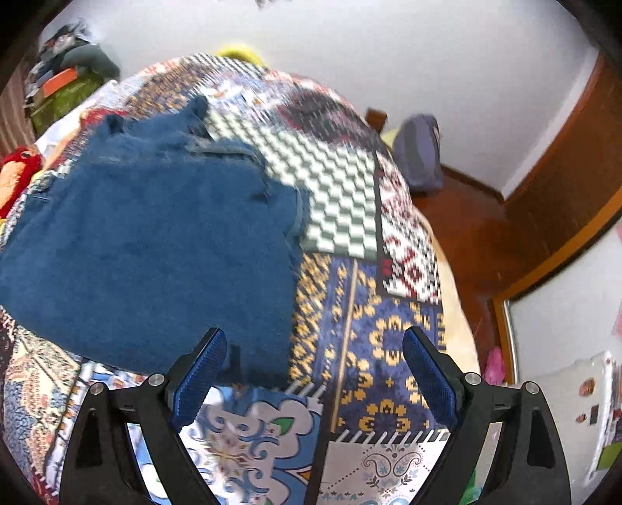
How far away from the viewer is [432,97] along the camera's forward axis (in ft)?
3.39

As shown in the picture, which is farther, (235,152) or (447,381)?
(235,152)

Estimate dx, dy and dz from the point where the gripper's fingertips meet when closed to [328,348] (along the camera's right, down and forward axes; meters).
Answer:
(0.011, 0.033, 0.055)

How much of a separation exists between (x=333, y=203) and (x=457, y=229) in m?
1.22

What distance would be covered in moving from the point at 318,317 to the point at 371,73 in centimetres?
136.4

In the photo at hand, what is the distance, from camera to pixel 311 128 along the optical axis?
1.142 feet

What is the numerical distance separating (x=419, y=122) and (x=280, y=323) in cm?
139.5

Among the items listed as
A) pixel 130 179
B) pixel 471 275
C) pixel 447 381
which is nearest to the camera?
pixel 447 381

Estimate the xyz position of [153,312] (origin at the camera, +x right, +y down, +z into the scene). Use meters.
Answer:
(-0.121, 0.038, 0.147)

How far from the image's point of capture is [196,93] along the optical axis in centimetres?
37.2

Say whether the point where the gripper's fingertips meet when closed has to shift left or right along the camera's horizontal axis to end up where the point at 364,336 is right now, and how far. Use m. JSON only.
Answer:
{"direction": "right", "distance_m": 0.041}

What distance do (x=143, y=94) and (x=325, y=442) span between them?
70.2 centimetres

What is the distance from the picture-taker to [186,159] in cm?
20.2

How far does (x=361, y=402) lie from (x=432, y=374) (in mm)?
109

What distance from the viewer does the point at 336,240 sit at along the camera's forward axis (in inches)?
9.47

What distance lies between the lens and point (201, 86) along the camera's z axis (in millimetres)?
376

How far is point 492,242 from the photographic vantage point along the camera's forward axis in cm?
121.6

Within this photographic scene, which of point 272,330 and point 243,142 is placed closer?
point 272,330

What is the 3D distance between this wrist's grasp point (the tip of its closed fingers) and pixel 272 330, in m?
0.05

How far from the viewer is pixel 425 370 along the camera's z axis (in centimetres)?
8.3

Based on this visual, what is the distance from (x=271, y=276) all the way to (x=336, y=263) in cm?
6.7

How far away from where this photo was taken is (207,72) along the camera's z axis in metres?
0.40

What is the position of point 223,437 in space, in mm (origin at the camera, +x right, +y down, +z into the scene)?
(-68, 132, 134)

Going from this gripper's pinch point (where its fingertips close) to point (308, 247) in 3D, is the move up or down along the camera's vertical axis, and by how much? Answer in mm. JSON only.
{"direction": "up", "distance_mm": 51}

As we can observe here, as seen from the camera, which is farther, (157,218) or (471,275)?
(471,275)

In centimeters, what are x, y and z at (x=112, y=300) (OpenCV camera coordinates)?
(-16.5, 3.2, 14.1)

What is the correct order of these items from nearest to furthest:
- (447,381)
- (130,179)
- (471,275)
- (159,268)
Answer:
(447,381) → (159,268) → (130,179) → (471,275)
